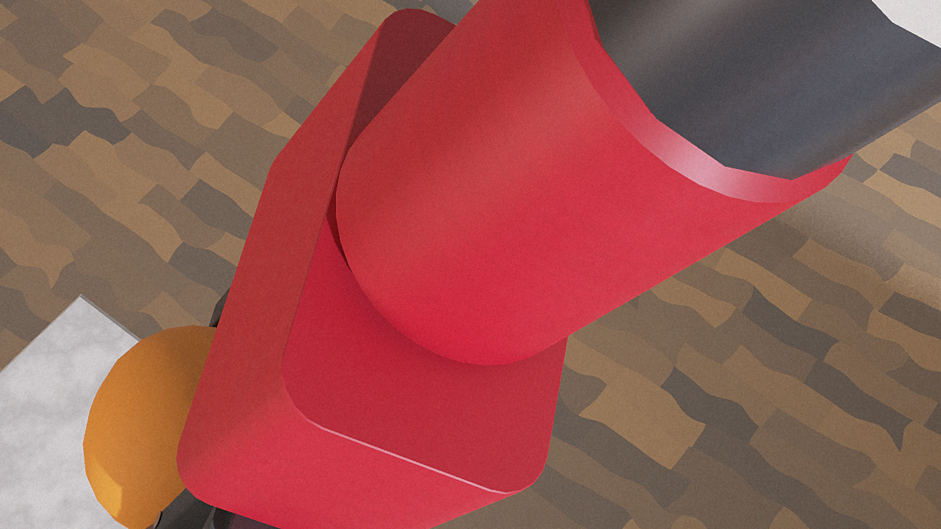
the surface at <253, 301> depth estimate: 23 centimeters
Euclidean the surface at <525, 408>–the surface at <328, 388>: 4 centimeters
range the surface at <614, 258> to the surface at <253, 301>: 9 centimeters
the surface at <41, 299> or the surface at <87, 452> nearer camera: the surface at <87, 452>
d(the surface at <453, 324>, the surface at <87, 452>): 17 centimeters
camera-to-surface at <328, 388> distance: 20 centimeters
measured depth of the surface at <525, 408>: 21 centimeters
